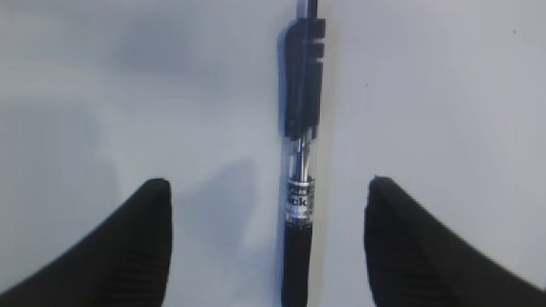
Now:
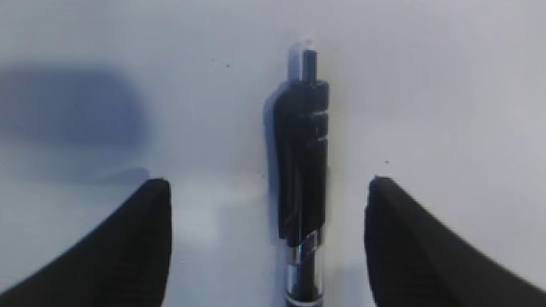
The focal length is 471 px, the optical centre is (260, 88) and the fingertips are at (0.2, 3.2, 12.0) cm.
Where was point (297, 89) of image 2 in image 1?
[302, 22]
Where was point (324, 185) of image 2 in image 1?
[319, 94]
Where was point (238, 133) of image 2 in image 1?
[257, 56]
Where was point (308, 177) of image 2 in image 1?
[308, 87]
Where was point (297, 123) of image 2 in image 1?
[302, 48]
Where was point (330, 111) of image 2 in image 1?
[326, 40]
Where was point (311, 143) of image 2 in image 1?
[312, 61]
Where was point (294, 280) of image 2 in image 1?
[294, 166]
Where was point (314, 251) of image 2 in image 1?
[310, 142]
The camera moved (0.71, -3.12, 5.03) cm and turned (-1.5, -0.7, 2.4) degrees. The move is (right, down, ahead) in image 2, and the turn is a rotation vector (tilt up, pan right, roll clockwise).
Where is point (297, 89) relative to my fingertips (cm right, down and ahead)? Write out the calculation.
Same point in image 1: (302, 22)
Lens distortion: small
Corrected for the turn = (302, 22) rotated by (1.5, 0.7, -2.4) degrees = (305, 7)
Shift in y = 7 - 89 = -82 px
Pixels from centre = 7 - 88 = -81 px
Depth = (focal length · move down - pixels from centre · move ahead) / shift = (471 · (-3.12) - (-81) · 5.03) / (-82) = (-1469.52 - (-407.43)) / (-82) = -1062.09 / (-82) = 13.0 cm
Right of the camera = (x - centre x) · depth / focal length = (297 - 260) · 13.0 / 471 = 1.0 cm
Down from the camera = (y - centre y) · depth / focal length = (89 - 88) · 13.0 / 471 = 0.0 cm
From the fingertips = (right, down, depth) - fingertips = (1.0, 0.0, 13.0) - (0.2, 3.2, 12.0) = (0.8, -3.2, 1.0) cm
Between the fingers? no
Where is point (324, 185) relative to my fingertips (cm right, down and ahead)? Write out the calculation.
Same point in image 1: (319, 94)
Lens distortion: small
Corrected for the turn = (319, 94) rotated by (1.5, 0.7, -2.4) degrees = (325, 79)
Shift in y = 79 - 185 = -106 px
Pixels from centre = 79 - 88 = -9 px
Depth = (focal length · move down - pixels from centre · move ahead) / shift = (471 · (-3.12) - (-9) · 5.03) / (-106) = (-1469.52 - (-45.27)) / (-106) = -1424.25 / (-106) = 13.4 cm
Right of the camera = (x - centre x) · depth / focal length = (324 - 260) · 13.4 / 471 = 1.8 cm
Down from the camera = (y - centre y) · depth / focal length = (185 - 88) · 13.4 / 471 = 2.8 cm
From the fingertips = (right, down, depth) - fingertips = (1.8, 2.8, 13.4) - (0.2, 3.2, 12.0) = (1.6, -0.4, 1.4) cm
Between the fingers? maybe
